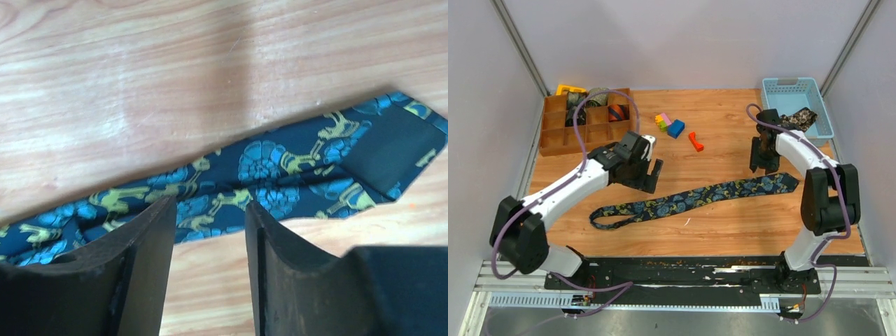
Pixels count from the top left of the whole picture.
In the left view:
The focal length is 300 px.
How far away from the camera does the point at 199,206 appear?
0.197 m

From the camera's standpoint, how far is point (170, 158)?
0.622 ft

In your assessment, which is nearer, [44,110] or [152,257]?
[152,257]

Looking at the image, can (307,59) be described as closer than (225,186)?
Yes

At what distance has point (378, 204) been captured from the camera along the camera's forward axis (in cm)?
19.5

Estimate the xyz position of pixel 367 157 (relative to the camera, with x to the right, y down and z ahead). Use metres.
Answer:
(0.090, -0.006, 0.188)

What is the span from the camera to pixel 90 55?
0.155 m

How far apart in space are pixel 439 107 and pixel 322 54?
0.268 ft

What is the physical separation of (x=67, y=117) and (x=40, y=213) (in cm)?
7.6

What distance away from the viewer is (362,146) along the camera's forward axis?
184mm

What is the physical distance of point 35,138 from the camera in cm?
17.9

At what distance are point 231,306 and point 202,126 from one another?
0.595ft

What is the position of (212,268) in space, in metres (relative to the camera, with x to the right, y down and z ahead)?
(-0.010, 0.082, 0.247)

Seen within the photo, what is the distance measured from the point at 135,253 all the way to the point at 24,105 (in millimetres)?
137

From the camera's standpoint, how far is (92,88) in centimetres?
16.4

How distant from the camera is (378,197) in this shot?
19.6 centimetres

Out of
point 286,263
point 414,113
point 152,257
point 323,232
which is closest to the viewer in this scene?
point 286,263

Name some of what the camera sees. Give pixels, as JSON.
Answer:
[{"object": "tie", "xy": [263, 169]}]
